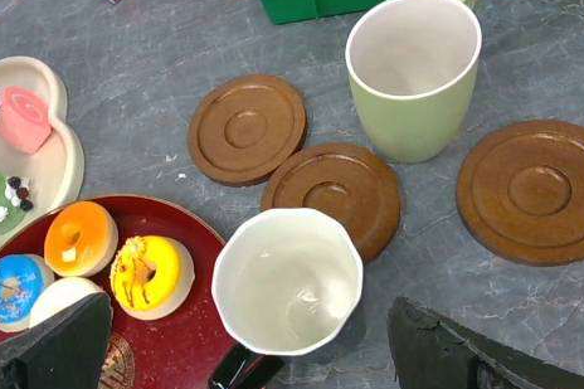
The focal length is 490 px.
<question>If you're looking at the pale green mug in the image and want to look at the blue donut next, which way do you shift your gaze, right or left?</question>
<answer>left</answer>
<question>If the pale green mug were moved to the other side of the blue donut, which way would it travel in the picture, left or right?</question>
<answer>left</answer>
